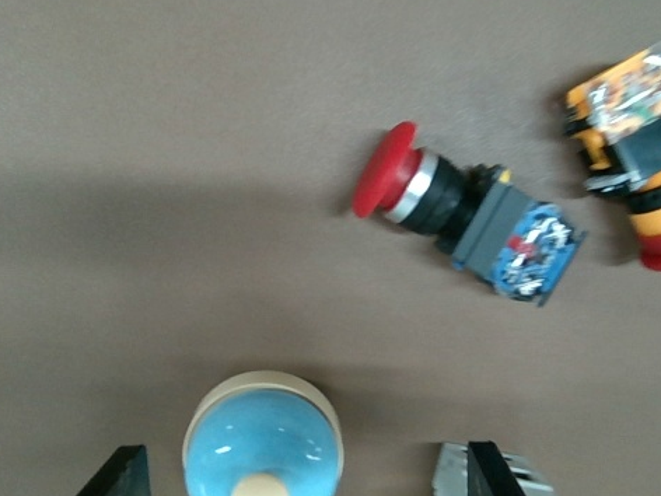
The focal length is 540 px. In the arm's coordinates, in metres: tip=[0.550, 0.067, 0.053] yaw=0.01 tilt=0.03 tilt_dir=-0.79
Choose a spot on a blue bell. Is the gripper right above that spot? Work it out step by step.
Blue bell: at (265, 472)
Going straight down, the gripper lands at: (312, 391)
Error right in the picture ≈ -0.016 m
Error up in the picture ≈ -0.019 m
Picture right, in the arm's axes = (cos(yaw), sin(yaw)) = (cos(0.01), sin(0.01)) = (1.000, 0.010)
Picture up, in the arm's axes = (-sin(yaw), cos(yaw)) = (-0.010, 1.000)
Move = error right × picture right + error up × picture up = -0.016 × (1.000, 0.010) + (-0.019) × (-0.010, 1.000) = (-0.016, -0.019) m
New position = tip + move = (0.550, 0.067) + (-0.016, -0.019) = (0.534, 0.048) m
Length of the move = √((-0.016)² + (-0.019)²) = 0.025 m
Lined up (within 0.02 m)? 0.025 ≥ 0.02, so no
